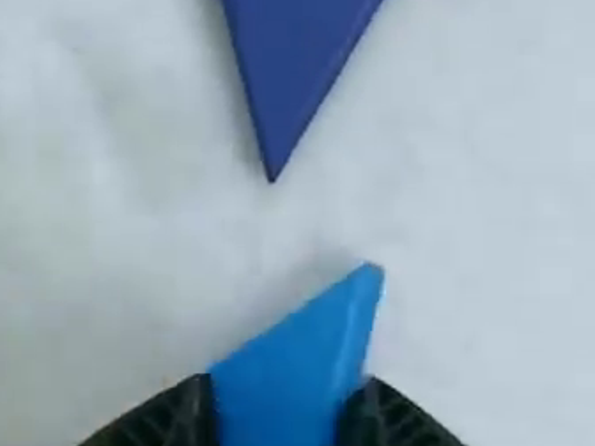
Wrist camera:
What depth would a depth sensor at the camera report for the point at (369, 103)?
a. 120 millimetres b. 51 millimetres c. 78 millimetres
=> a
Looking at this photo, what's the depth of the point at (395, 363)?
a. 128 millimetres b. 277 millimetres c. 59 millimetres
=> a
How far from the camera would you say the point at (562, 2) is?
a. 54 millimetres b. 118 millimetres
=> b
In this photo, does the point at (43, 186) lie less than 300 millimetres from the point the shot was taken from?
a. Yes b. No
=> a
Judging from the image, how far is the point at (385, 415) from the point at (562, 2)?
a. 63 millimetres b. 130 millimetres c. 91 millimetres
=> a
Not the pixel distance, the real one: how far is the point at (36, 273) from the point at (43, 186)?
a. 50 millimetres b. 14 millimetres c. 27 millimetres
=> b
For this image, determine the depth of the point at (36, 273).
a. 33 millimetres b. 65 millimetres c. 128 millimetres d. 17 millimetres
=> c
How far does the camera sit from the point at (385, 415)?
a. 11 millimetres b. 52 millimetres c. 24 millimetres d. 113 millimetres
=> d
